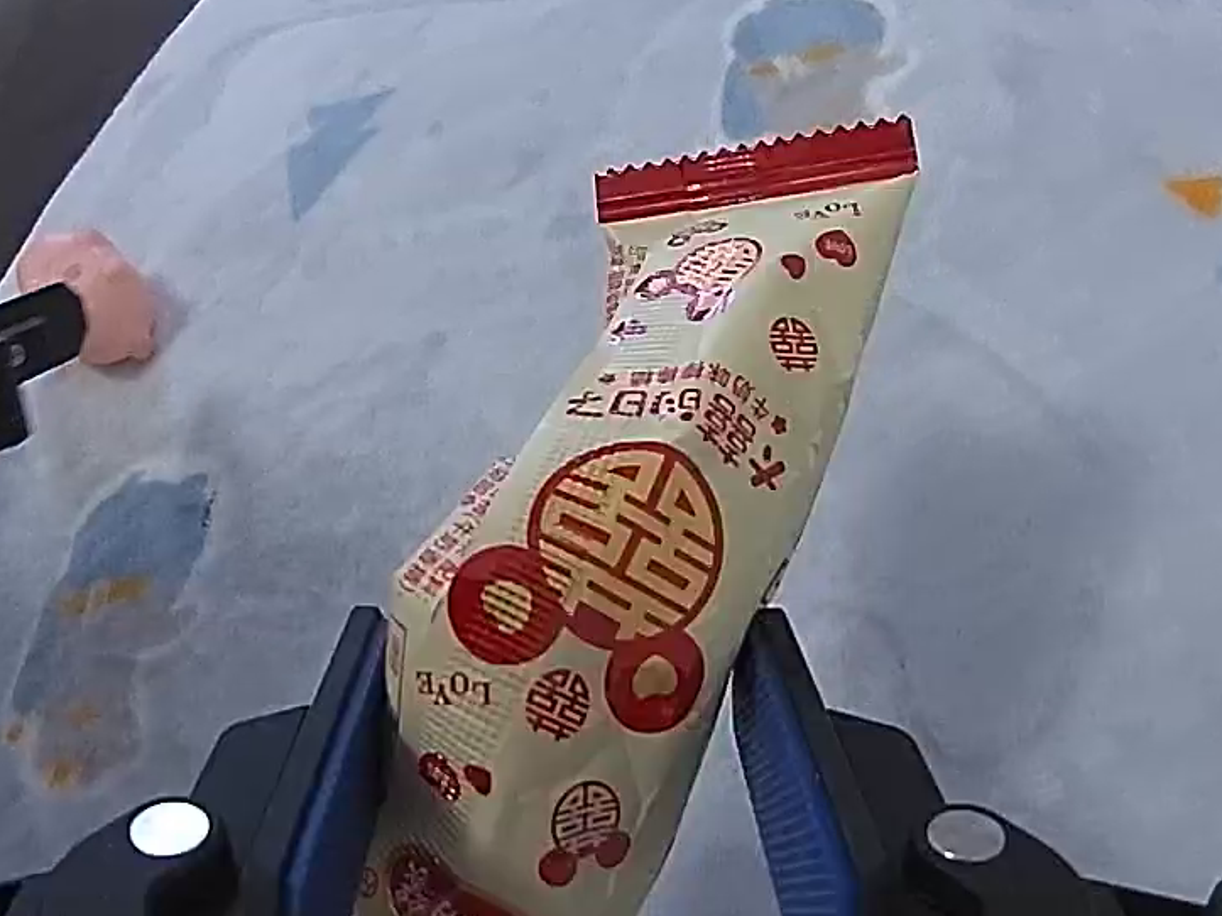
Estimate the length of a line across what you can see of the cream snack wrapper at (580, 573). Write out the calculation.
Physical size ~ 3.4 cm
Edge pixels: (448, 519), (744, 641)
Size in pixels = sqrt((744 - 448)**2 + (641 - 519)**2) = 320 px
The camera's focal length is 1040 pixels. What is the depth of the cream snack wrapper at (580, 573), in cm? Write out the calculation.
Distance = focal length * physical size / size in pixels = 1040 * 3.4 / 320 = 11.1 cm
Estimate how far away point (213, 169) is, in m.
0.324
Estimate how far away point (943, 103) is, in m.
0.250
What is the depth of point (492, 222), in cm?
26.9
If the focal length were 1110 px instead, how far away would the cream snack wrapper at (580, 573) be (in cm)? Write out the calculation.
Distance = focal length * physical size / size in pixels = 1110 * 3.4 / 320 = 11.8 cm
